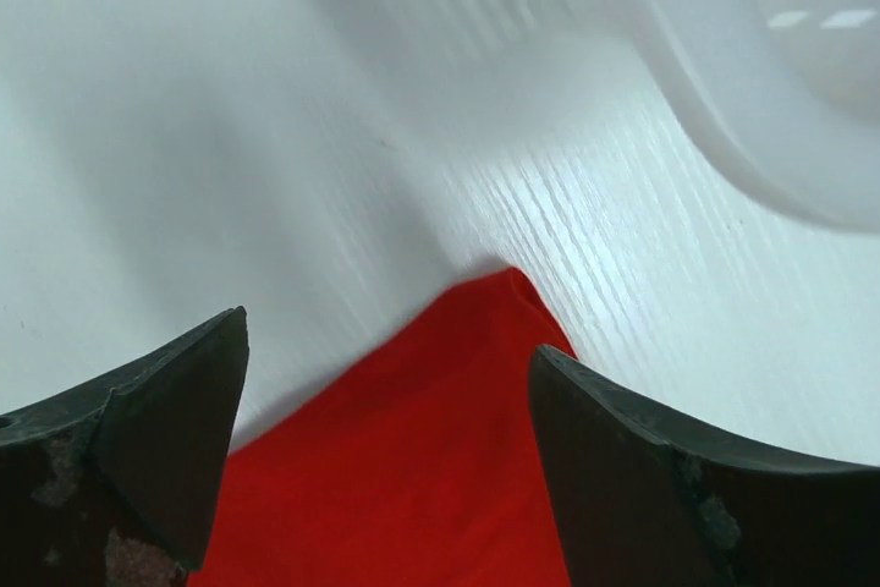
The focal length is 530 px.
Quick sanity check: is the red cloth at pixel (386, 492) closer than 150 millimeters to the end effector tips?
yes
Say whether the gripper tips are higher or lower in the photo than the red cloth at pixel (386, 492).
higher
